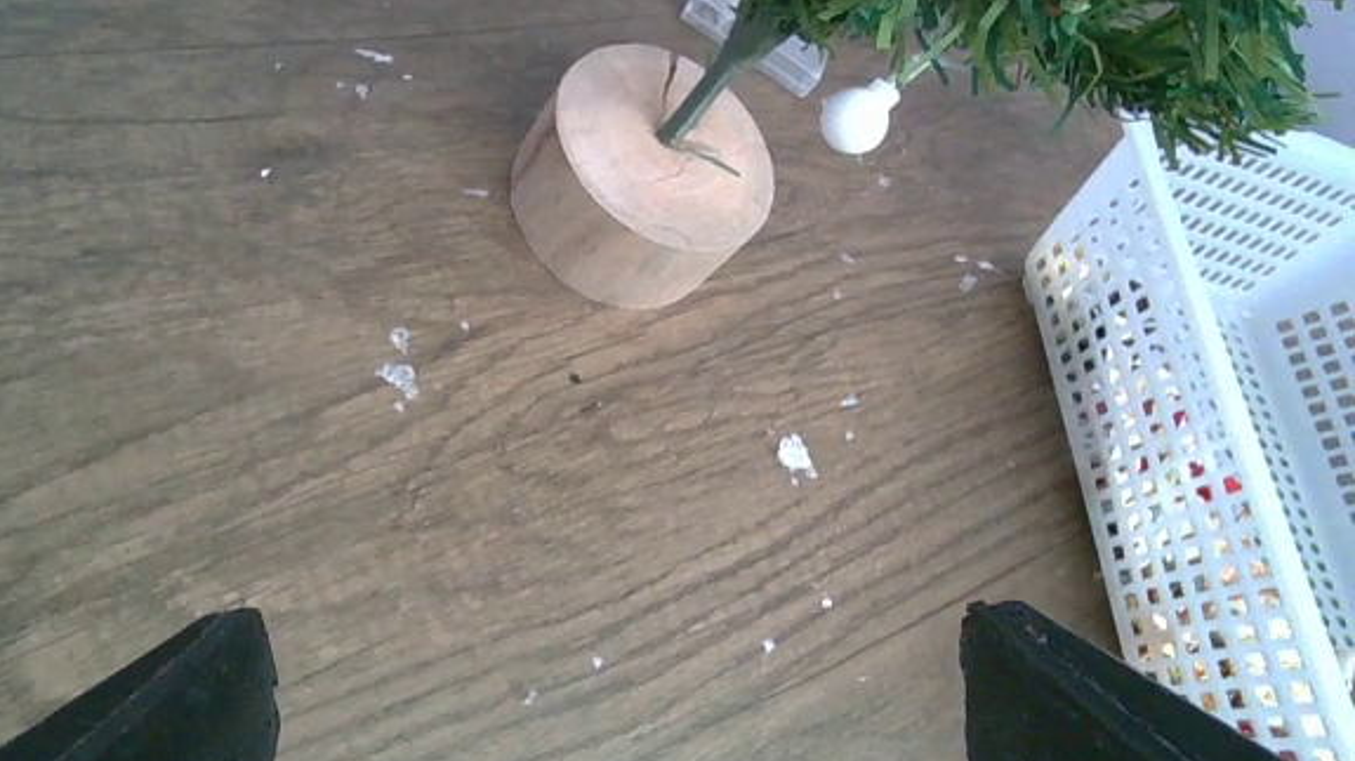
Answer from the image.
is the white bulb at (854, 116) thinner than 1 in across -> Yes
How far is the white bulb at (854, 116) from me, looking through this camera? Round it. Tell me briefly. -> The distance from the camera to the white bulb at (854, 116) is 8 in.
